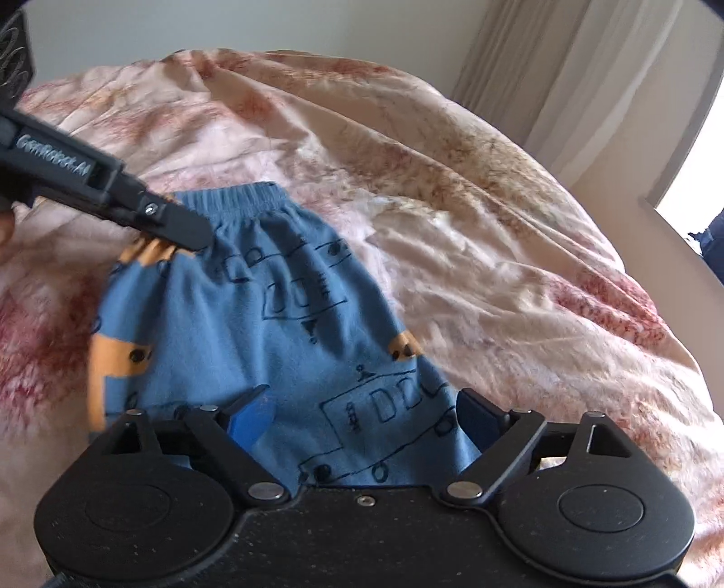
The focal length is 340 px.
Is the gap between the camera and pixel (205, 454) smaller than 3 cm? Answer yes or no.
No.
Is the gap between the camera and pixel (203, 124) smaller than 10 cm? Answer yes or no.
No.
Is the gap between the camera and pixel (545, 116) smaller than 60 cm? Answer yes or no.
No.
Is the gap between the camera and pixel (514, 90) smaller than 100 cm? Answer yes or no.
No.
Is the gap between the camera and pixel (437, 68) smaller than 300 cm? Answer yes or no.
Yes.
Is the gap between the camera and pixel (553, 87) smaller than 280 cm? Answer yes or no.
Yes.
